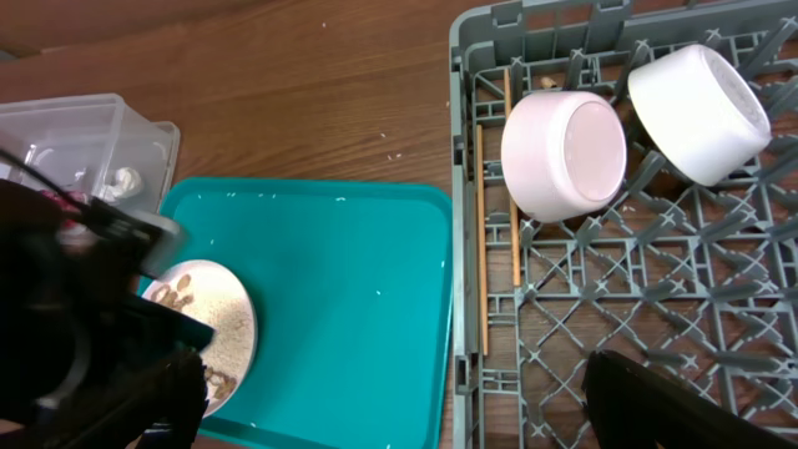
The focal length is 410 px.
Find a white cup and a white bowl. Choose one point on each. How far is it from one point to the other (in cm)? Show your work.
White cup: at (702, 116), depth ≈ 29.4 cm
White bowl: at (197, 268), depth ≈ 51.9 cm
Offset across the image ≈ 50.0 cm
Depth offset = 51.9 − 29.4 = 22.5 cm
Distance = √(offset across the image² + depth offset²) = √(50.0² + 22.5²) = 54.8 cm
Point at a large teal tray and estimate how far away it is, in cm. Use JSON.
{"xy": [333, 248], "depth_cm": 48.0}
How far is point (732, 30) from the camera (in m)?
0.39
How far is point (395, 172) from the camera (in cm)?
48.8
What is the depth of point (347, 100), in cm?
53.7
